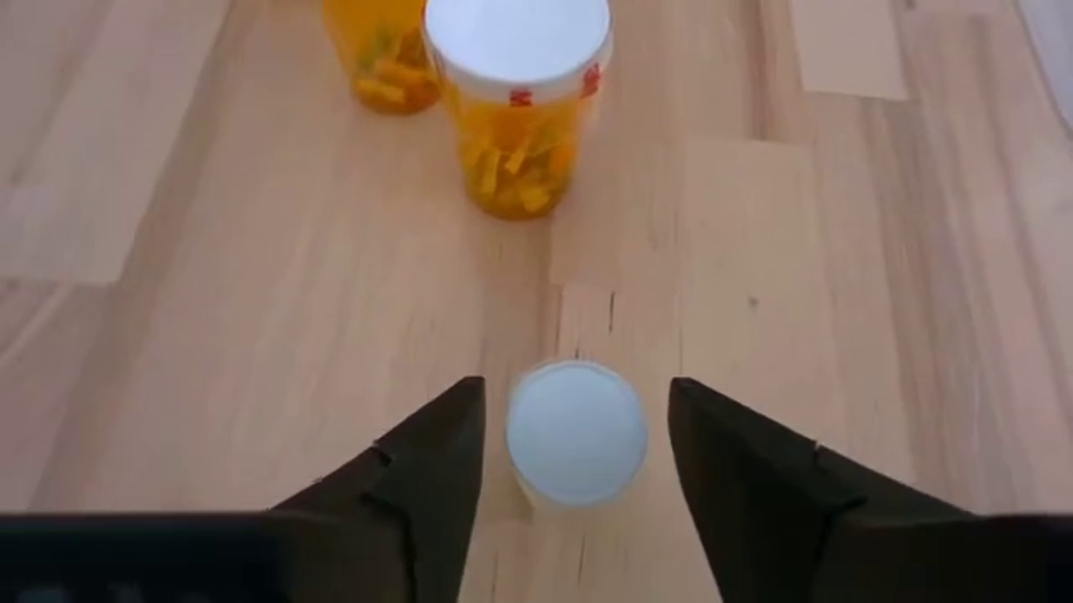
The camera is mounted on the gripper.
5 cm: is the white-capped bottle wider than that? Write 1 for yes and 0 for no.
0
